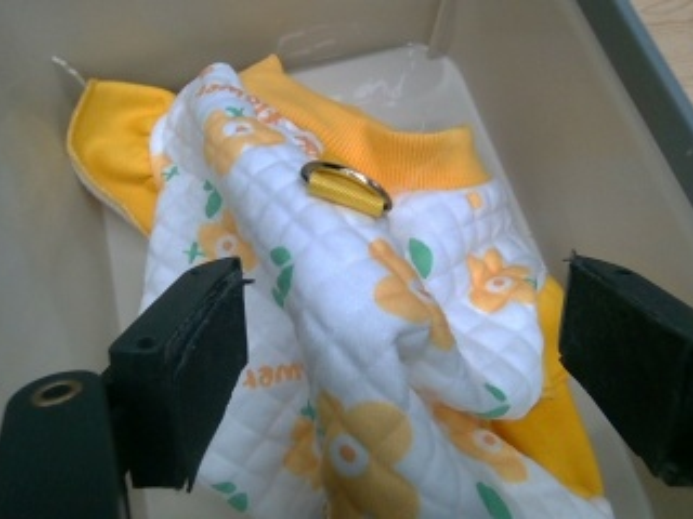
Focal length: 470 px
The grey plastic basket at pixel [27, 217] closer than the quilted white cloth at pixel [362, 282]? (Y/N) N
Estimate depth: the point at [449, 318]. approx. 14.3 cm
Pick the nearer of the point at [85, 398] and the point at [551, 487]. the point at [85, 398]
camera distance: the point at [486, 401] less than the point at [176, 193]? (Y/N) Y
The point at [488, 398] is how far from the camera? approx. 11.9 cm
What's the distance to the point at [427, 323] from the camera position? approx. 9.9 cm
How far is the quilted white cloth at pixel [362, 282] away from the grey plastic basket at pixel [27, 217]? approx. 11.7 cm
